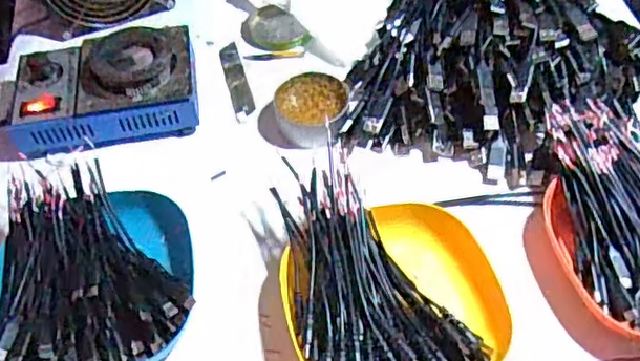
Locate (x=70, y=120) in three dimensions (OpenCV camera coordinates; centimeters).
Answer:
(-20.0, -4.9, 52.1)

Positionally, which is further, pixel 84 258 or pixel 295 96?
pixel 295 96

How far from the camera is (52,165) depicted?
488 mm

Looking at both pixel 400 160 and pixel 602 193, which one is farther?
pixel 400 160

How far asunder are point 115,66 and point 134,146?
7.0 cm

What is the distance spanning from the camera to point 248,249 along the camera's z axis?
1.585 feet

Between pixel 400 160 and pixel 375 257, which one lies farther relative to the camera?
pixel 400 160

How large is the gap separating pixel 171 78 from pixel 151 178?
0.294ft

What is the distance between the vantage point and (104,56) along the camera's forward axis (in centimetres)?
53.4

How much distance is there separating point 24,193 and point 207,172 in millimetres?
136

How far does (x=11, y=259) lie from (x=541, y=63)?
16.33 inches

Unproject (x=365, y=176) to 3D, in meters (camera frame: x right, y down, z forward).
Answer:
(0.037, -0.003, 0.526)

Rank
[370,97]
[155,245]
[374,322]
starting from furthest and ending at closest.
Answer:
[370,97] > [155,245] > [374,322]

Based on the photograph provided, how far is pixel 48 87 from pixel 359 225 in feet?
0.972

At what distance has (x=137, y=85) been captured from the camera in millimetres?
533

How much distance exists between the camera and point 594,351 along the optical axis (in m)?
0.418

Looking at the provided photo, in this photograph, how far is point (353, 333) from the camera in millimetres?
395

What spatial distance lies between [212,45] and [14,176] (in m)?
0.230

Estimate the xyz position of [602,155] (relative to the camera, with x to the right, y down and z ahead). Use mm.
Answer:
(200, -17, 458)

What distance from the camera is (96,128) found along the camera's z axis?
1.728 ft

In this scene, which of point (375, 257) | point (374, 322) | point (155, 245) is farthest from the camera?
point (155, 245)

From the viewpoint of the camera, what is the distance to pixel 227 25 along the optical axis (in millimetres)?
642

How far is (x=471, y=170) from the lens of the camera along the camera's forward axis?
51.6 centimetres
